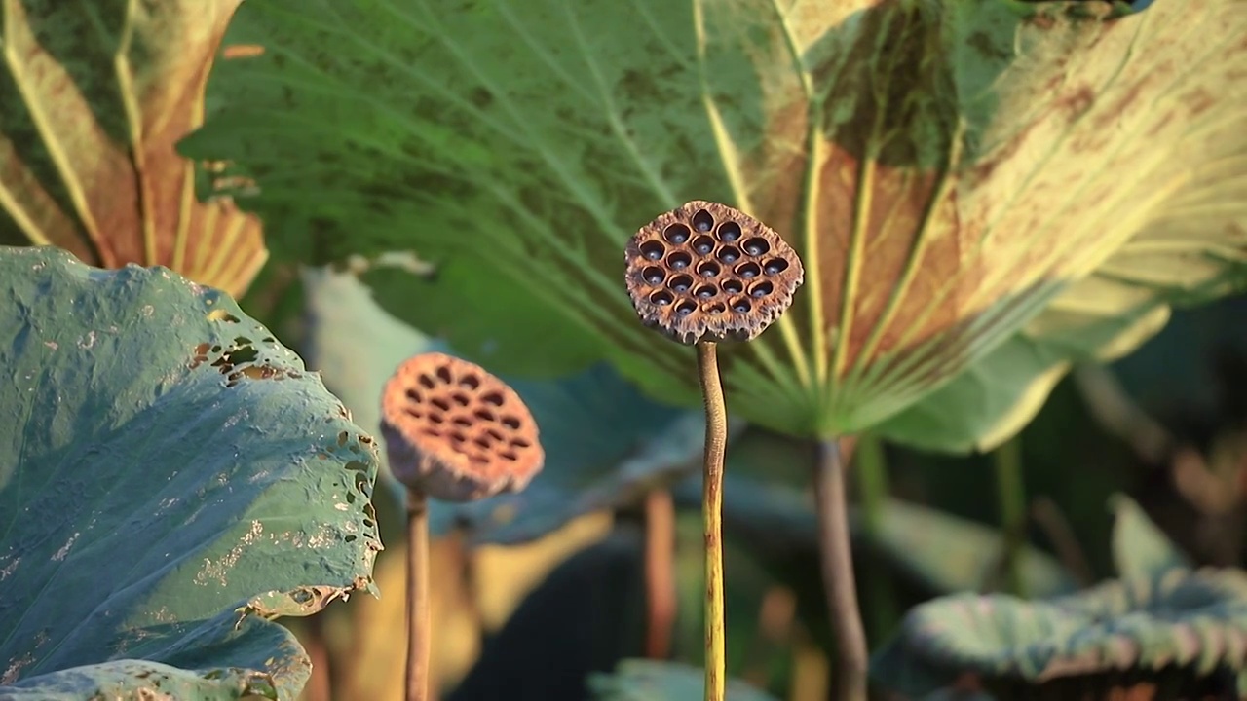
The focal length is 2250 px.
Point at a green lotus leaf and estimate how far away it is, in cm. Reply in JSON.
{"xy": [662, 683], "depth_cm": 150.8}
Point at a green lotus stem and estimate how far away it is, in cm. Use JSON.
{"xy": [1011, 511], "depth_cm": 196.5}
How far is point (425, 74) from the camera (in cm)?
131.4
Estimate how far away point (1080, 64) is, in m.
1.29
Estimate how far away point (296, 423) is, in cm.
113.5
